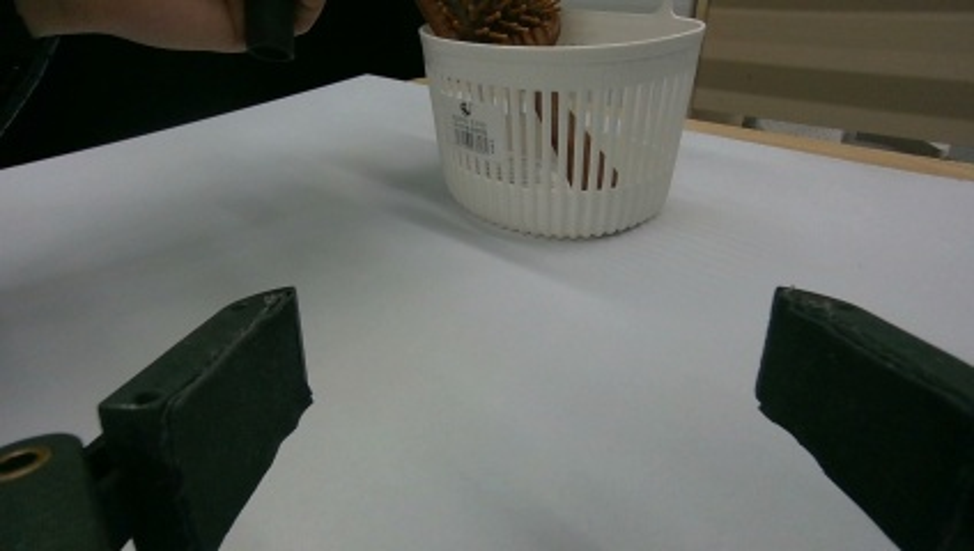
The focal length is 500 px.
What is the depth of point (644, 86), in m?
0.233
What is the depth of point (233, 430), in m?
0.066
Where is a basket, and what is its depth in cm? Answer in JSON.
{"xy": [563, 148], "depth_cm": 24.5}
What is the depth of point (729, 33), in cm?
126.7
